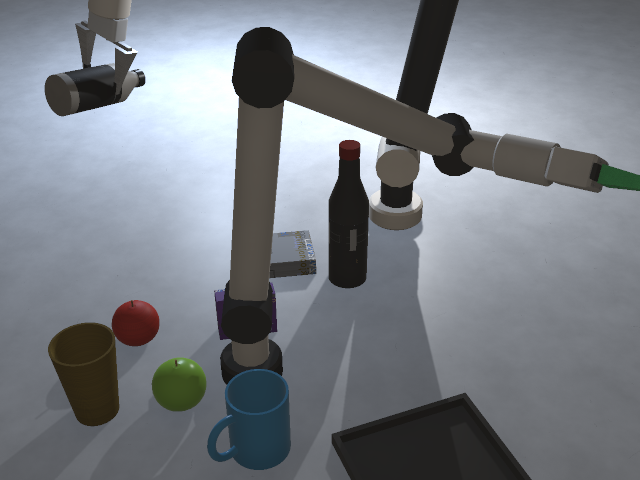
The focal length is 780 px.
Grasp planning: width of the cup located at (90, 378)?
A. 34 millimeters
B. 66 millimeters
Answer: B
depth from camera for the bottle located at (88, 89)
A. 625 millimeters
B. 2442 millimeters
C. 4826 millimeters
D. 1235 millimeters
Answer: D
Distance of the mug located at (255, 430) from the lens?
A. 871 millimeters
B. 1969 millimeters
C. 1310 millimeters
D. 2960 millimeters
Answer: A
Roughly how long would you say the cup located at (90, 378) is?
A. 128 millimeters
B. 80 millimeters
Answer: A
